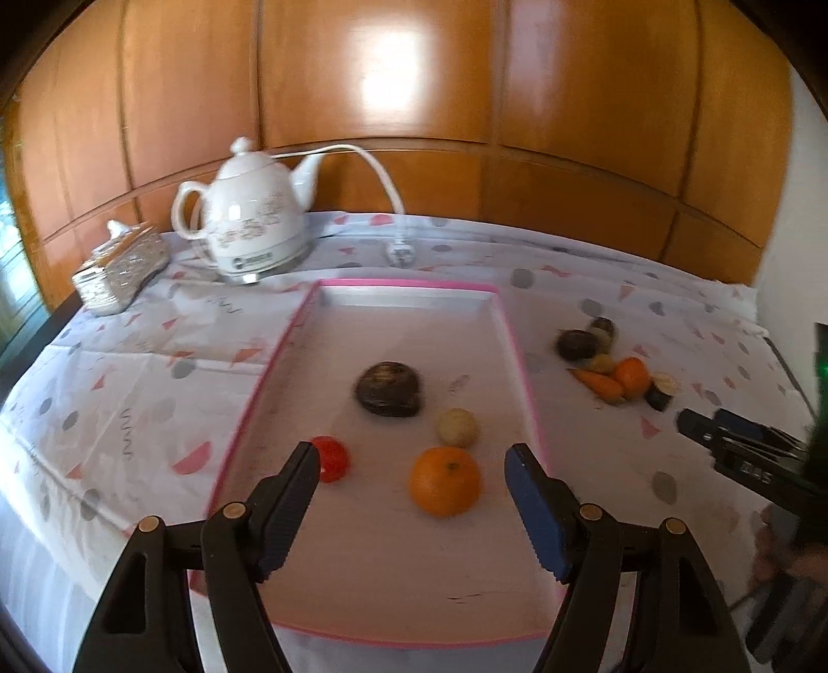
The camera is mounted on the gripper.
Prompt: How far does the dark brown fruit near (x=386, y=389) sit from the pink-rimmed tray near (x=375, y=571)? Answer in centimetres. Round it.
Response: About 11 centimetres.

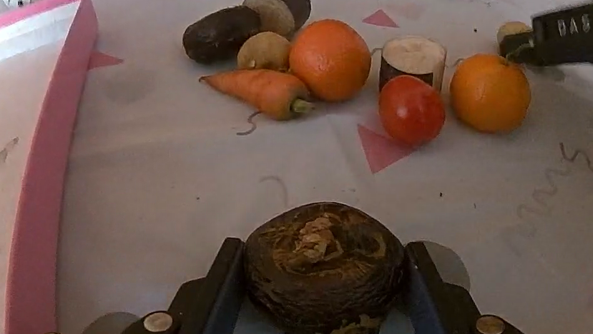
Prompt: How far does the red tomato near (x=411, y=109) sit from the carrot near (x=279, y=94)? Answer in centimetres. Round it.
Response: About 6 centimetres.

